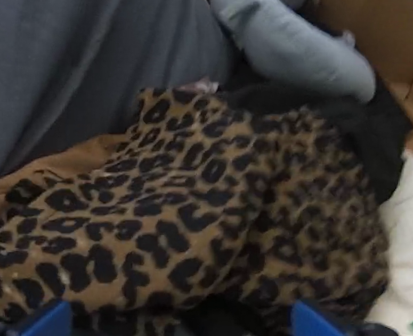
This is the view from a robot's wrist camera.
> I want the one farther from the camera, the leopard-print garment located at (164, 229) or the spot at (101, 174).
The spot at (101, 174), by depth.
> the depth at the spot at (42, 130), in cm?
Estimated at 33.1 centimeters.
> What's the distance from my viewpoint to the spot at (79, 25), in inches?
The camera is 12.9 inches from the spot at (79, 25).
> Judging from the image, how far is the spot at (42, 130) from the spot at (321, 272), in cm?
approx 26.6 centimeters
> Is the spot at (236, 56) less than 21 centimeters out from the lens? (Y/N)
N.
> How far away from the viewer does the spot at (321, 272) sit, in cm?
Somewhere near 29.2 centimeters.
